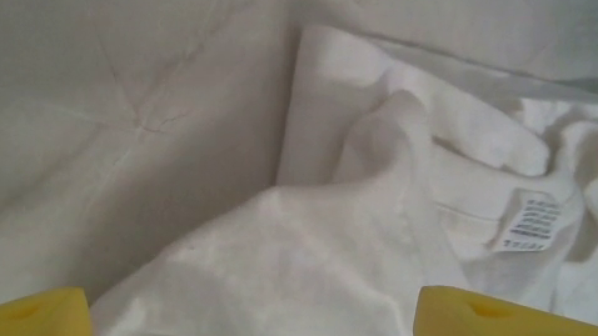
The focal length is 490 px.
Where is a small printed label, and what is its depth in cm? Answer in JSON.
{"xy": [528, 231], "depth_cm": 19.3}
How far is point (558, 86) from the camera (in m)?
0.243
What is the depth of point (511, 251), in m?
0.191
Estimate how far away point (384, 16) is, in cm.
17.1
